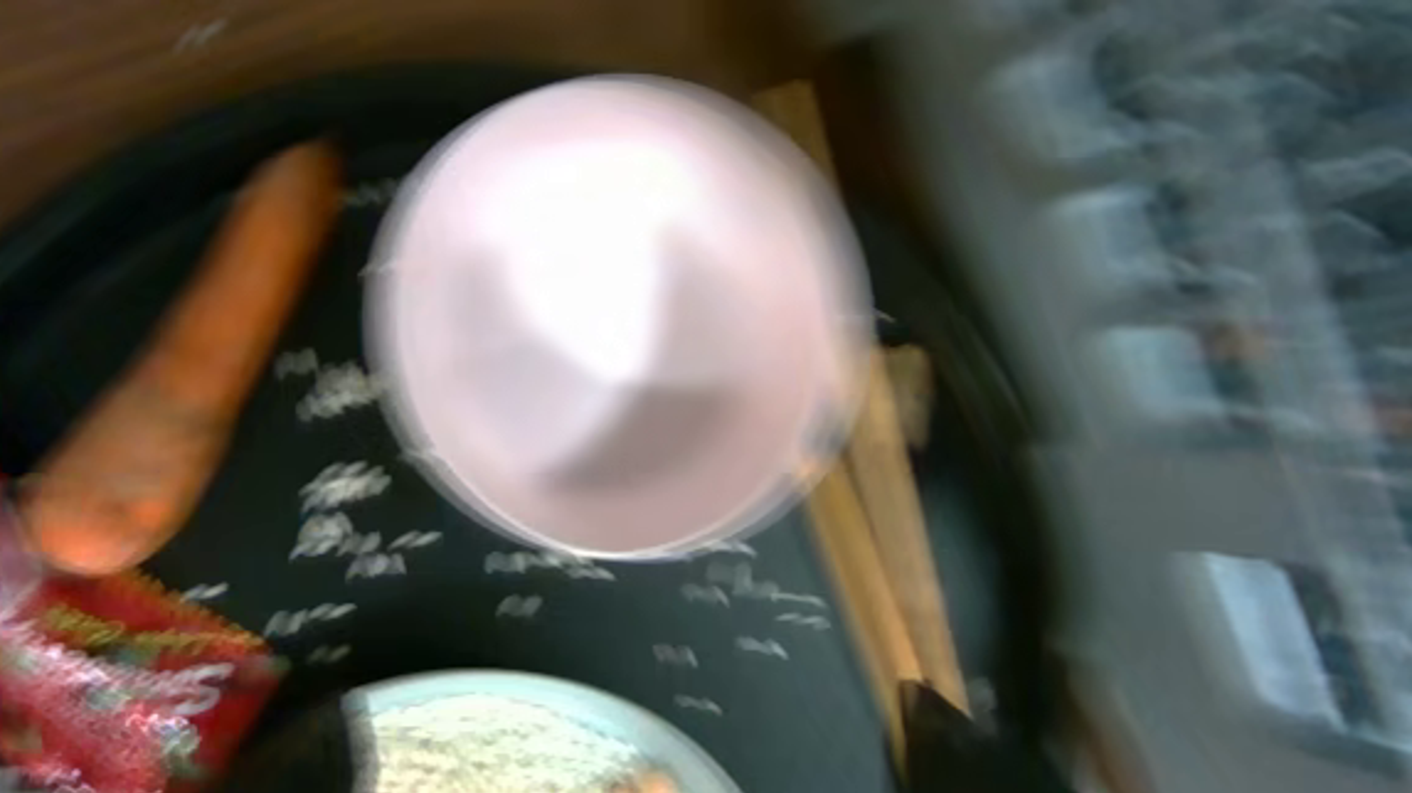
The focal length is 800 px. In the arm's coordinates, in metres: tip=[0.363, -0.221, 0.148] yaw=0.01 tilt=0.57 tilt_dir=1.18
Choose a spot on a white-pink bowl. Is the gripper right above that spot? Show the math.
White-pink bowl: pixel (619, 286)
Spot straight below the gripper: (509, 586)
Error right in the image: about 0.032 m
Error up in the image: about 0.093 m
Image right, in the arm's axes = (cos(yaw), sin(yaw)) = (cos(0.01), sin(0.01)) = (1.000, 0.010)
Image up, in the arm's axes = (-sin(yaw), cos(yaw)) = (-0.010, 1.000)
Move = error right * image right + error up * image up = 0.032 * (1.000, 0.010) + 0.093 * (-0.010, 1.000) = (0.031, 0.093) m
Goal = tip + move = (0.363, -0.221) + (0.031, 0.093) = (0.394, -0.128) m
Length of the move = sqrt(0.031^2 + 0.093^2) = 0.098 m
Lined up (within 0.02 m)? 0.098 >= 0.02, so no
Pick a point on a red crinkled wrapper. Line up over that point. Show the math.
Red crinkled wrapper: pixel (109, 688)
Spot straight below the gripper: (509, 586)
Error right in the image: about -0.100 m
Error up in the image: about -0.022 m
Image right, in the arm's axes = (cos(yaw), sin(yaw)) = (cos(0.01), sin(0.01)) = (1.000, 0.010)
Image up, in the arm's axes = (-sin(yaw), cos(yaw)) = (-0.010, 1.000)
Move = error right * image right + error up * image up = -0.100 * (1.000, 0.010) + (-0.022) * (-0.010, 1.000) = (-0.100, -0.023) m
Goal = tip + move = (0.363, -0.221) + (-0.100, -0.023) = (0.263, -0.244) m
Length of the move = sqrt((-0.100)^2 + (-0.023)^2) = 0.103 m
Lined up before moving (within 0.02 m)? 0.103 >= 0.02, so no
